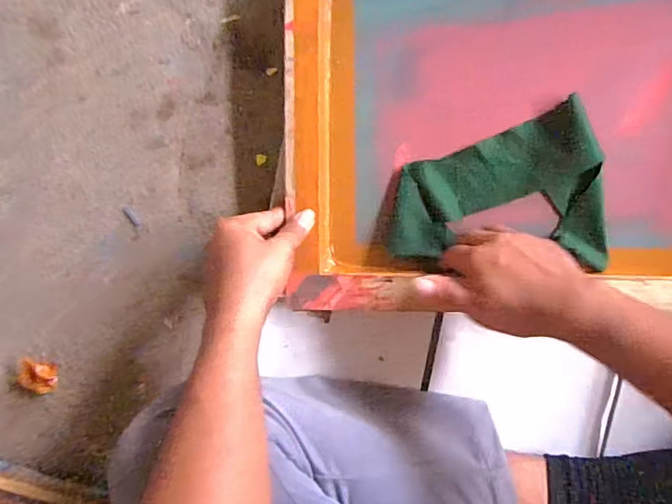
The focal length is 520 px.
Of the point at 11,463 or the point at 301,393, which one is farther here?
the point at 11,463

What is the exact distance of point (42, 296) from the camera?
67.7 cm

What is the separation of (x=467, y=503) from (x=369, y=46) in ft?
1.48

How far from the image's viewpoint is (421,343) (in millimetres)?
539

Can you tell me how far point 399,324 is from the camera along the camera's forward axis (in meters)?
0.53

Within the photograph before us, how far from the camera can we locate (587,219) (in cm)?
49.1

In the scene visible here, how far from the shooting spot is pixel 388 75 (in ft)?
1.69

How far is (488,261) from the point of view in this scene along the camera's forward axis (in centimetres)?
42.8

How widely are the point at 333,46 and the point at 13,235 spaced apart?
43.0 centimetres

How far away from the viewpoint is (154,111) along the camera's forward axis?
601 millimetres

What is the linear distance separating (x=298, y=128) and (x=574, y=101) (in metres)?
0.26

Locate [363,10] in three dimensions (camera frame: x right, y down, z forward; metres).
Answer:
(0.028, -0.233, 0.501)

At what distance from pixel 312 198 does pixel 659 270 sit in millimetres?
357

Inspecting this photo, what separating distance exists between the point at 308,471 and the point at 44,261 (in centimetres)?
41.4

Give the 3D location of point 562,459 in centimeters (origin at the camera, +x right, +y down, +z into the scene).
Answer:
(22.0, 20.0, 48.7)

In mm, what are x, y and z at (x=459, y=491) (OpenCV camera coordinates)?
(120, 229, 495)

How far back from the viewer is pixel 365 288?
517 millimetres

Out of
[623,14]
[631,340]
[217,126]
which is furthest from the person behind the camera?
[217,126]

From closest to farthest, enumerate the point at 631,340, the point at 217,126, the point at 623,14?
1. the point at 631,340
2. the point at 623,14
3. the point at 217,126

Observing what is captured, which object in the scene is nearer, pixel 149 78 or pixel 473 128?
pixel 473 128

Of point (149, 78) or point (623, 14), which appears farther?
point (149, 78)

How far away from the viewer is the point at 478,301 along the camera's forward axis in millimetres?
423

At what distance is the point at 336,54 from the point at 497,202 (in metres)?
0.22
